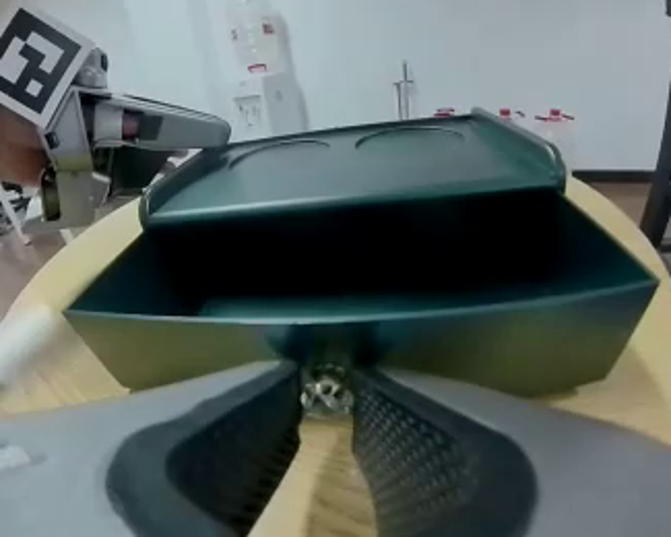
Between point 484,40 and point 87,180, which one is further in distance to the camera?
point 484,40

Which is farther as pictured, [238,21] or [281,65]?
[281,65]

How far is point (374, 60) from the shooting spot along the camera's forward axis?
1.473 metres

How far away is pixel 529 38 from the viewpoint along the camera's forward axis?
1.218 metres

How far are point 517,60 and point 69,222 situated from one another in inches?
75.69

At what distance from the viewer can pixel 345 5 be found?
1.310 meters

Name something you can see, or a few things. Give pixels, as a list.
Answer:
- knob (321, 393)

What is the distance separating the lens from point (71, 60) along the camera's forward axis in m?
0.138

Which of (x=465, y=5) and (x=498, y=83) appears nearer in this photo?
(x=465, y=5)

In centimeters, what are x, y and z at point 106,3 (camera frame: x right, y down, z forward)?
(-163.0, -181.8, 142.0)

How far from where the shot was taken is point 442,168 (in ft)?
0.496

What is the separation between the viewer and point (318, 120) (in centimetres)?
174.3

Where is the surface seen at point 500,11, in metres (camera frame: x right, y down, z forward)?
(0.864, -1.270, 1.174)

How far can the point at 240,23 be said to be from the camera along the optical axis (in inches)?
49.75

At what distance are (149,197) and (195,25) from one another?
1.891m

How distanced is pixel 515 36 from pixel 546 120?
0.474m

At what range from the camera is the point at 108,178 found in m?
0.209

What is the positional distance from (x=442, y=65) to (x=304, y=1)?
836mm
